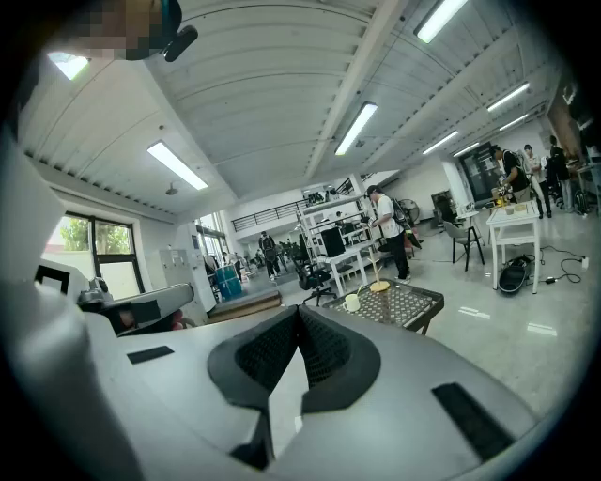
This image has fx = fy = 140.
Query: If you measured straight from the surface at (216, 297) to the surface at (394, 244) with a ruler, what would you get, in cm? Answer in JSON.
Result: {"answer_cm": 505}
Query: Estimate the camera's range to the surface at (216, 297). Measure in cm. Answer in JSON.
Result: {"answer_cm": 402}
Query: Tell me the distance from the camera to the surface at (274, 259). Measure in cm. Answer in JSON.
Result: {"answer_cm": 467}
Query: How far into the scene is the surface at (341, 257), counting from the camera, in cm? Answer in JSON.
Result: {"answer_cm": 233}
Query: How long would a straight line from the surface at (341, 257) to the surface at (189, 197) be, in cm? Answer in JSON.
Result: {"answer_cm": 355}
